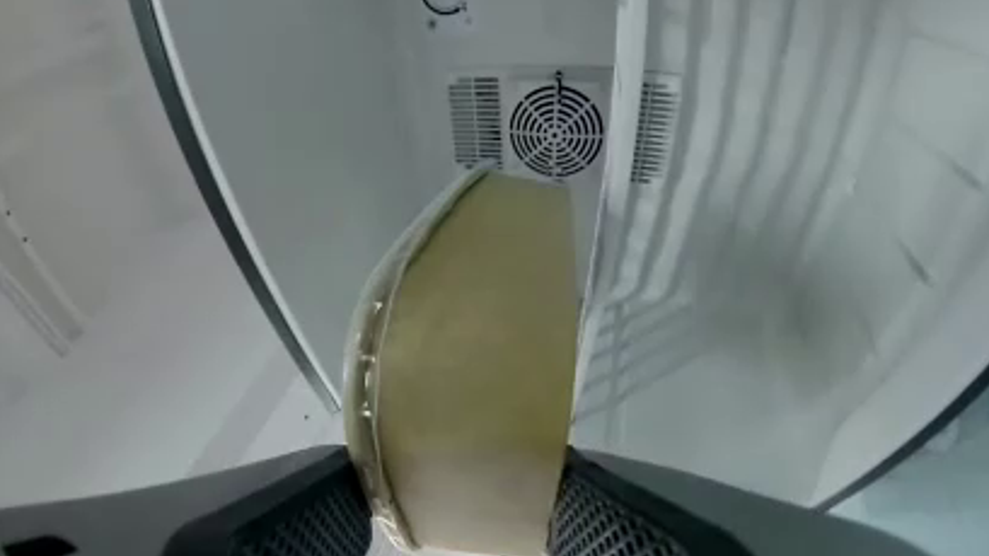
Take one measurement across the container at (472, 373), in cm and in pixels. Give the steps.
Actual size ≈ 4.9 cm
Edges: (349, 348), (575, 371)
Size in the image = √((575 − 349)² + (371 − 348)²) = 227 px
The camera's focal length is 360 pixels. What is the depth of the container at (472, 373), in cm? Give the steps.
Distance = focal length × actual size / size in the image = 360 × 4.9 / 227 = 7.8 cm
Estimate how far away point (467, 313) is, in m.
0.077
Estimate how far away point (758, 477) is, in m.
0.210
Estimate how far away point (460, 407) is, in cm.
7.1
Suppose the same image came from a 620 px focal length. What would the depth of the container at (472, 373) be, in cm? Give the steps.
Distance = focal length × actual size / size in the image = 620 × 4.9 / 227 = 13.4 cm
